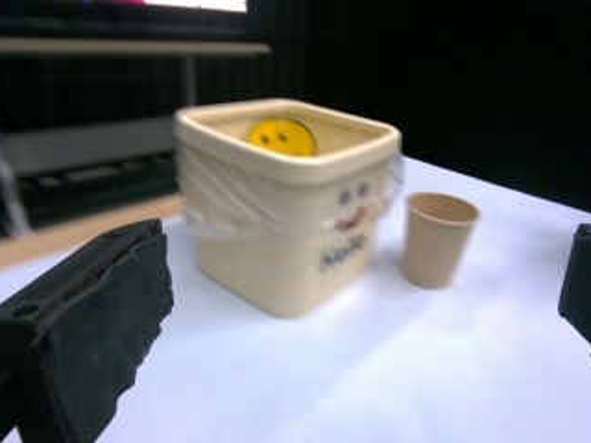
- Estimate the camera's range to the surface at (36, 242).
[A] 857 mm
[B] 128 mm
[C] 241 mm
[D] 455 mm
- D
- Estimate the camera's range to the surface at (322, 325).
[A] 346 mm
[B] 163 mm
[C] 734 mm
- A
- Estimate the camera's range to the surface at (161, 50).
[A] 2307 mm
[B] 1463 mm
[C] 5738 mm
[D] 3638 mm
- B
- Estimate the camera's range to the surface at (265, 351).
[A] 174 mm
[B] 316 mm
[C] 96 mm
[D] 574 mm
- B
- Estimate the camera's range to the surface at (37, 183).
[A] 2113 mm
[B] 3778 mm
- A
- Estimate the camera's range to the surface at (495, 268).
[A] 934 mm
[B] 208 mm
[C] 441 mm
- C
